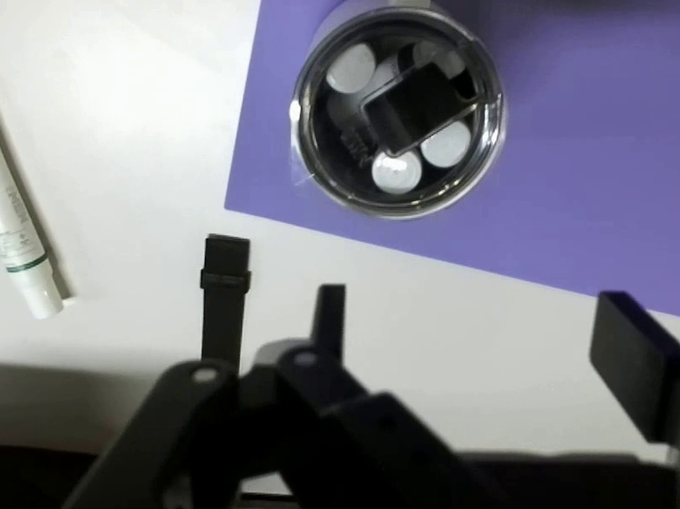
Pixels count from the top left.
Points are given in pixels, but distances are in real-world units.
The estimated distance from the spot at pixel 650,437 to the spot at pixel 269,28 is 26.6 centimeters.
distance from the spot at pixel 331,366 to the mug lid near 402,117 is roughly 15.2 centimeters
Seen from the camera, of the spot at pixel 355,358 and the mug lid near 402,117 the further one is the spot at pixel 355,358.
The distance of the spot at pixel 355,358 from the spot at pixel 318,78 is about 22.9 centimeters.
The spot at pixel 318,78 sits deeper in the scene than the spot at pixel 650,437, by 10.4 centimeters.
The distance between the lens and the spot at pixel 269,28 is 32.2 centimeters.
